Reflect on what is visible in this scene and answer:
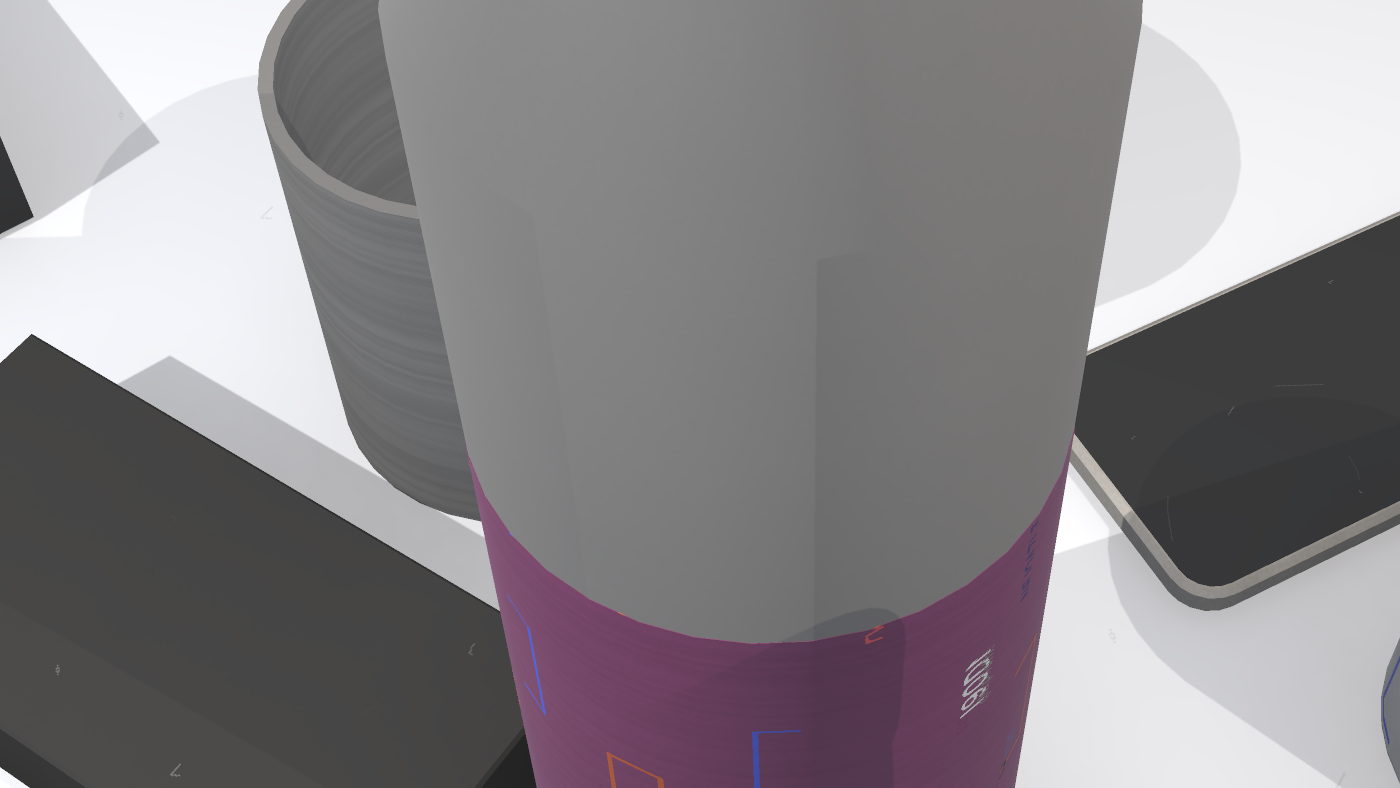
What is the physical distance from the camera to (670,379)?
0.816ft

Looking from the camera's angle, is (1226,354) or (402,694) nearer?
(402,694)

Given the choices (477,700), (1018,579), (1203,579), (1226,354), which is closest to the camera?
(1018,579)

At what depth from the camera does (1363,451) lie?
0.485 meters

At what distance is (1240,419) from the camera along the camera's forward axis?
1.612ft

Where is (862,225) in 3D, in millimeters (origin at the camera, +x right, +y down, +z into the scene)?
(17, -17, 230)

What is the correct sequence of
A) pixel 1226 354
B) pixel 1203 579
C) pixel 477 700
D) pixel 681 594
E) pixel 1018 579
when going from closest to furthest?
pixel 681 594
pixel 1018 579
pixel 477 700
pixel 1203 579
pixel 1226 354

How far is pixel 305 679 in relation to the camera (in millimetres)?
435

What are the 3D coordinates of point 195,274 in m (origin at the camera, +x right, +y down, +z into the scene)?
(-0.122, -0.029, 0.538)

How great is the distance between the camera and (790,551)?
0.275 m

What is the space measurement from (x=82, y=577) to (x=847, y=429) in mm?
244

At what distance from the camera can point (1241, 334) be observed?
50.5cm

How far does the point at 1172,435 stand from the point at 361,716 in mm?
187

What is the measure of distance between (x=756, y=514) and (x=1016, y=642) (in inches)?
2.99

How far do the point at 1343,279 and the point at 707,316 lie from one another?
31.3cm

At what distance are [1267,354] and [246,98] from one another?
26.4 cm

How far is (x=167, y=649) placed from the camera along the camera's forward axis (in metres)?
0.441

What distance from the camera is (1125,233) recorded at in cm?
53.5

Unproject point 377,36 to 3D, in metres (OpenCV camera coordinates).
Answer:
(-0.069, -0.076, 0.473)

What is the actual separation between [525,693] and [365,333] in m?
0.122

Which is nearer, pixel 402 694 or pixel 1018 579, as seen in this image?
pixel 1018 579

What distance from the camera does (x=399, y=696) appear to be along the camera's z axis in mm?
432

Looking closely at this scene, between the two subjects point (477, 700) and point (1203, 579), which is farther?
point (1203, 579)
